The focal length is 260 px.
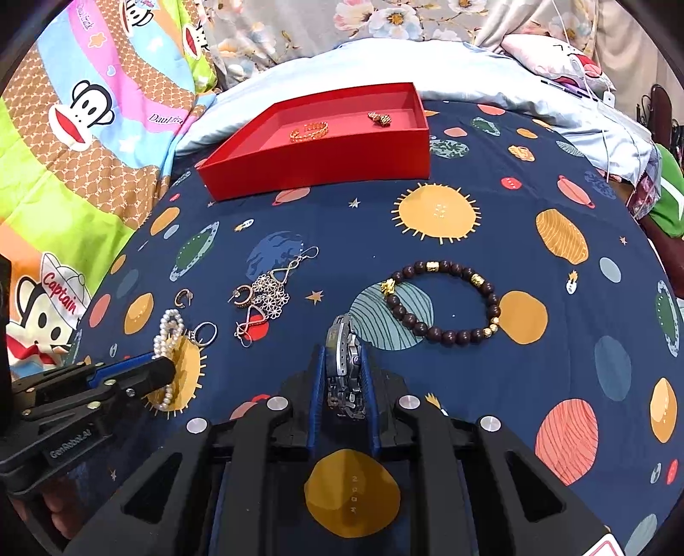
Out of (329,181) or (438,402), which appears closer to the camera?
(438,402)

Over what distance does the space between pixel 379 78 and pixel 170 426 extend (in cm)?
61.7

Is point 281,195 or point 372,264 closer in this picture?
point 372,264

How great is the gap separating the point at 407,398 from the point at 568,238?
191mm

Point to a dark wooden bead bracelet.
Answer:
(445,300)

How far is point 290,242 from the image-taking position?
8.18 inches

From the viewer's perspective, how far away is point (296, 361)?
147 millimetres

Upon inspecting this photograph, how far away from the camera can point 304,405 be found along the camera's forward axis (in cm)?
7.6

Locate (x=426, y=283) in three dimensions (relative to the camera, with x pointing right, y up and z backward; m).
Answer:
(0.052, 0.003, -0.159)

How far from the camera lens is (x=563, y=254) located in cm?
14.5

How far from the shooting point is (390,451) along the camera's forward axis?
0.060 metres

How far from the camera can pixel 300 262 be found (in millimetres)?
192

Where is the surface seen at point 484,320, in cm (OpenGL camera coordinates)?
(8.1, -1.9, -13.6)

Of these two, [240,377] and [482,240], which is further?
[482,240]

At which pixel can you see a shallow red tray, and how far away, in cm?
(325,167), 22.7 cm

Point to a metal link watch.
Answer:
(342, 364)

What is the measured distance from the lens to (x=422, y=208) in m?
0.198

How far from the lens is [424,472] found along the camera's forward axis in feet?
0.155

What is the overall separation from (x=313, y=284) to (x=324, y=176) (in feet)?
0.389

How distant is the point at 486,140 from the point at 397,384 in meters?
0.314
